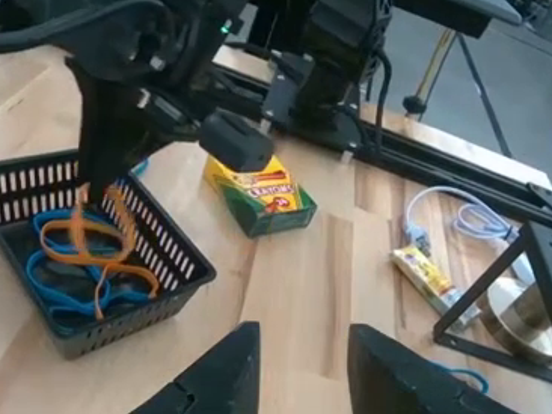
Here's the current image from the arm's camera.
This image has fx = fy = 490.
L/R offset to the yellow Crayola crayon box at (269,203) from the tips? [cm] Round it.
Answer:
1 centimeter left
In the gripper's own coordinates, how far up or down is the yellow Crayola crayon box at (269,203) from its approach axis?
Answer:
5.8 centimeters down
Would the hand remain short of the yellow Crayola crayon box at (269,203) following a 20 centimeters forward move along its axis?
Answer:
Yes
